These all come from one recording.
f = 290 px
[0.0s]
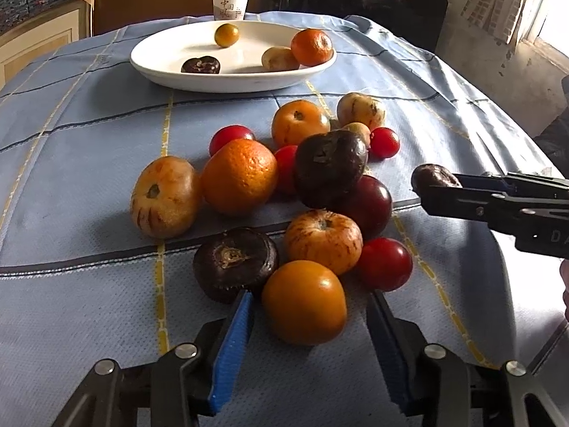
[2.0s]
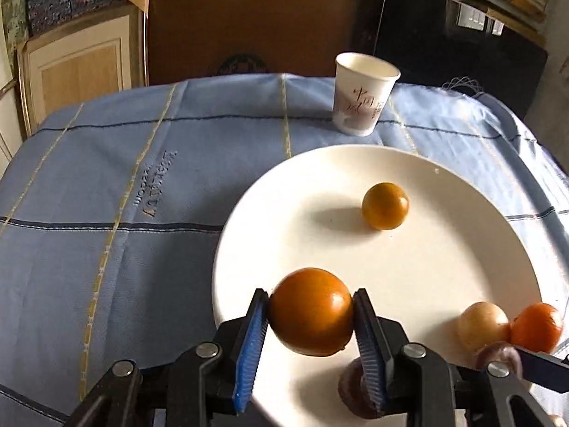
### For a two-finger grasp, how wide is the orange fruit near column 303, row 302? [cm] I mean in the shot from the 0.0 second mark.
3.4 centimetres.

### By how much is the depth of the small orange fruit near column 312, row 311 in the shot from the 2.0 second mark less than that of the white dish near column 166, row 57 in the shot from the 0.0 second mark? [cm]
18.9 centimetres.

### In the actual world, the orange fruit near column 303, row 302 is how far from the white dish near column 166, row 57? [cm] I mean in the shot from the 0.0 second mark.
36.3 centimetres.

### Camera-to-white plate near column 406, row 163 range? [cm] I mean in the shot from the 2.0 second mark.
25.4 centimetres.

